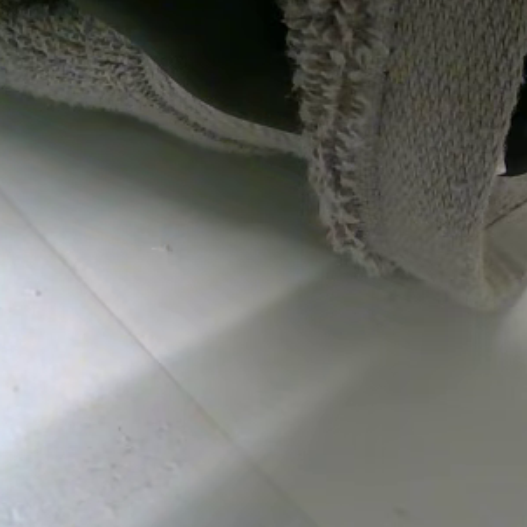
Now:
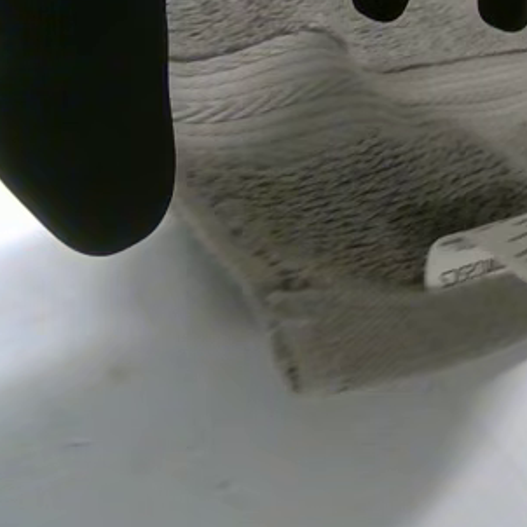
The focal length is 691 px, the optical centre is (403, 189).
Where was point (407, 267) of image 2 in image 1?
moved
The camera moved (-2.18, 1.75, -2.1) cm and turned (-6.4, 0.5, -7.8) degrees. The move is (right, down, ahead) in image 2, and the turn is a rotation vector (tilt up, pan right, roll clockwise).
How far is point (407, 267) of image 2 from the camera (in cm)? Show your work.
In image 1: it moved, so can't triangulate
Estimated depth ≈ 17.7 cm
